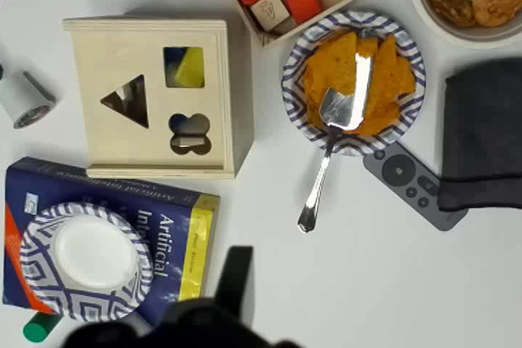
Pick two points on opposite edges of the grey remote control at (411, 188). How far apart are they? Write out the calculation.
True span ≈ 4.6 cm
Edges: (402, 199), (428, 169)
Span in the image = √((428 − 402)² + (199 − 169)²) = 40 px
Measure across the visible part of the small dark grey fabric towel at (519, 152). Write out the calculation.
True span ≈ 16.9 cm
Edges: (519, 58), (519, 208)
Span in the image = 208 − 58 = 150 px
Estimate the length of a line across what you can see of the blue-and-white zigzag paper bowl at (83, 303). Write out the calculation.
True span ≈ 15.6 cm
Edges: (20, 262), (150, 262)
Span in the image = 150 − 20 = 130 px
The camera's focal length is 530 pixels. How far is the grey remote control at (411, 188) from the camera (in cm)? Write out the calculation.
Distance = focal length × true span ÷ span in the image = 530 × 4.6 ÷ 40 = 61.0 cm
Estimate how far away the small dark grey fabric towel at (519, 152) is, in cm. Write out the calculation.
Distance = focal length × true span ÷ span in the image = 530 × 16.9 ÷ 150 = 59.7 cm
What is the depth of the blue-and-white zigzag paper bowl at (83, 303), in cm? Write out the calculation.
Distance = focal length × true span ÷ span in the image = 530 × 15.6 ÷ 130 = 63.6 cm
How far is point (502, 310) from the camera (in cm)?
68.4
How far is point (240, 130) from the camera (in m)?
0.52
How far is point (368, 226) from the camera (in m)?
0.65
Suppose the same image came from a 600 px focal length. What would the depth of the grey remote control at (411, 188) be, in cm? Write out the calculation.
Distance = focal length × true span ÷ span in the image = 600 × 4.6 ÷ 40 = 69.0 cm
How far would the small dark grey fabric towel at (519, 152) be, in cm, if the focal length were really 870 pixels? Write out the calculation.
Distance = focal length × true span ÷ span in the image = 870 × 16.9 ÷ 150 = 98.0 cm
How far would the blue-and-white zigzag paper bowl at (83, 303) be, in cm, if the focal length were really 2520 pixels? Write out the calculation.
Distance = focal length × true span ÷ span in the image = 2520 × 15.6 ÷ 130 = 302.4 cm
